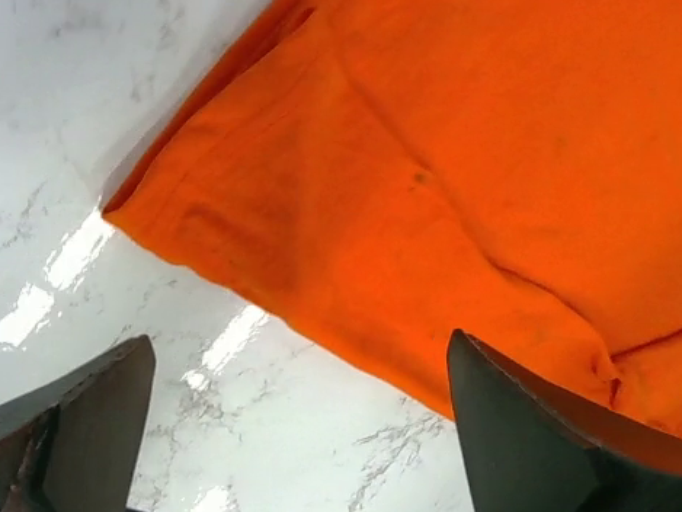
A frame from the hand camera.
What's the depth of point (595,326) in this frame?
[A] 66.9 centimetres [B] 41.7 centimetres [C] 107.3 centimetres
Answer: [B] 41.7 centimetres
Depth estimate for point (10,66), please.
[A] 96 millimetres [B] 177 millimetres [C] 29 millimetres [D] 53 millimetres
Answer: [B] 177 millimetres
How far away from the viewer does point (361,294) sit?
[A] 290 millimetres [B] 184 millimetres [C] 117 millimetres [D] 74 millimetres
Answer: [A] 290 millimetres
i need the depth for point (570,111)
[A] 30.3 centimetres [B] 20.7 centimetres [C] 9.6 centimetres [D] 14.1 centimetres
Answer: [A] 30.3 centimetres
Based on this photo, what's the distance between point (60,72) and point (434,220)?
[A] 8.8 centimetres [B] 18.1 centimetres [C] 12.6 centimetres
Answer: [B] 18.1 centimetres
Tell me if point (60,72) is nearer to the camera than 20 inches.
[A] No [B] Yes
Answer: [B] Yes
